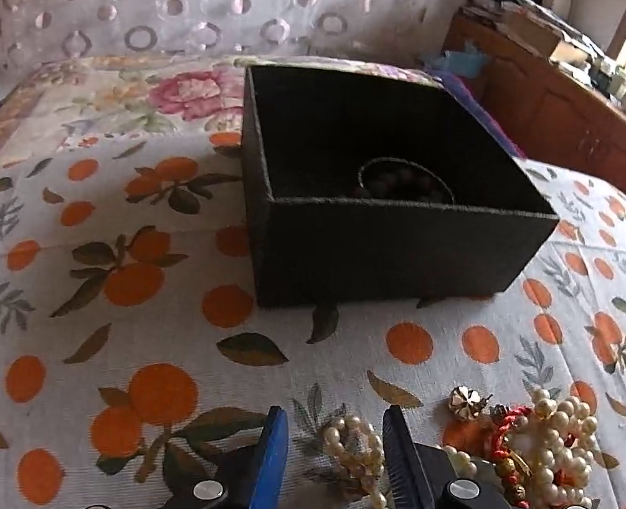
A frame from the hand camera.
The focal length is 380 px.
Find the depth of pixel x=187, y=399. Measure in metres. approx. 0.125 metres
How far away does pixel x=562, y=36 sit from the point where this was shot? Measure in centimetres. approx. 115.2 centimetres
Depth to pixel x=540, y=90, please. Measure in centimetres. approx. 132.7 centimetres
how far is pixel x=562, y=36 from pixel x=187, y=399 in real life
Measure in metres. approx. 1.779 metres
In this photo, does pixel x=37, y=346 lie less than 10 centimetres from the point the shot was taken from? no
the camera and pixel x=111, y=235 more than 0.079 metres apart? yes
